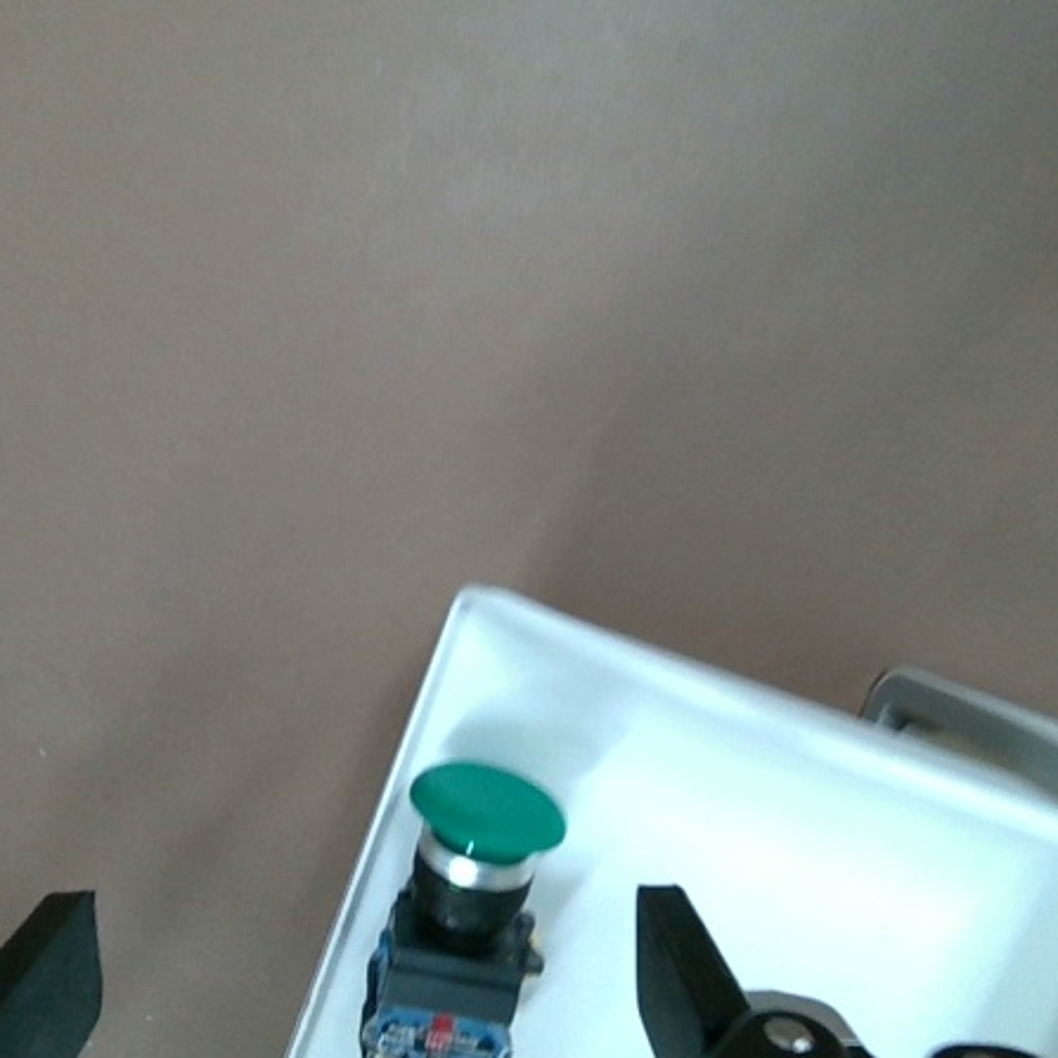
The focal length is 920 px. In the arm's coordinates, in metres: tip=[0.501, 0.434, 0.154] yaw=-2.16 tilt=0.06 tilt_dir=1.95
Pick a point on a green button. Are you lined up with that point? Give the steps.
Green button: pixel (481, 810)
Where the gripper would land: (407, 668)
Offset right in the picture: about 0.022 m
Offset up in the picture: about -0.006 m
Picture right, in the arm's axes = (cos(yaw), sin(yaw)) = (cos(-2.16), sin(-2.16)) = (-0.556, -0.831)
Picture up, in the arm's axes = (-sin(yaw), cos(yaw)) = (0.831, -0.556)
Move = offset right * picture right + offset up * picture up = 0.022 * (-0.556, -0.831) + (-0.006) * (0.831, -0.556) = (-0.017, -0.015) m
New position = tip + move = (0.501, 0.434) + (-0.017, -0.015) = (0.484, 0.419) m
Length of the move = sqrt((-0.017)^2 + (-0.015)^2) = 0.023 m
Lined up (within 0.02 m)? 0.023 >= 0.02, so no
